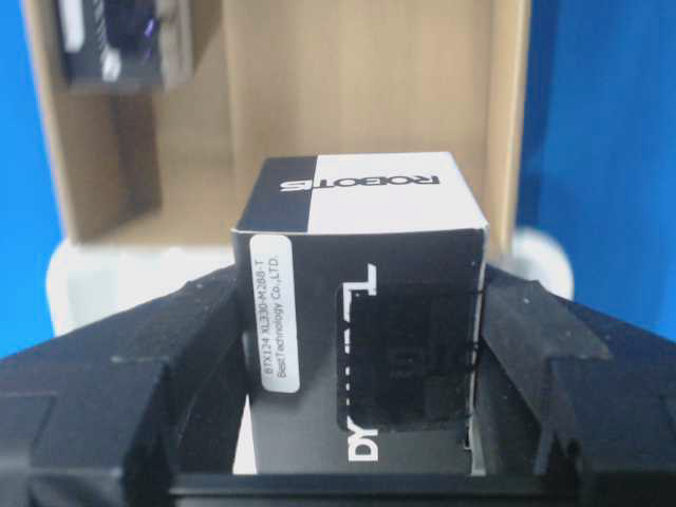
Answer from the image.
**Question:** Would pixel <605, 24> be farther from the viewpoint than pixel <620, 284>? Answer yes or no.
**Answer:** No

**Question:** Give the depth of pixel <480, 182> relative to the camera. Answer in m. Roughly is fine.
**Answer:** Looks like 0.38 meters.

**Question:** Let me check the distance from pixel <286, 21> to pixel <605, 24>. Answer in m. Roughly is fine.
**Answer:** I'd say 0.16 meters.

**Question:** Report the point-to-point distance between pixel <123, 156> and pixel <480, 182>. Answer in m. Roughly is fine.
**Answer:** Straight line: 0.20 meters.

**Question:** How far from the camera would you say pixel <123, 156> is (m)? Roughly is fine.
**Answer:** Somewhere near 0.39 meters.

**Question:** What's the depth to pixel <486, 37> (m)? Roughly is fine.
**Answer:** Pixel <486, 37> sits about 0.36 meters away.

**Question:** How far from the camera would you say pixel <664, 63> is (m)? Roughly is fine.
**Answer:** Pixel <664, 63> sits about 0.35 meters away.

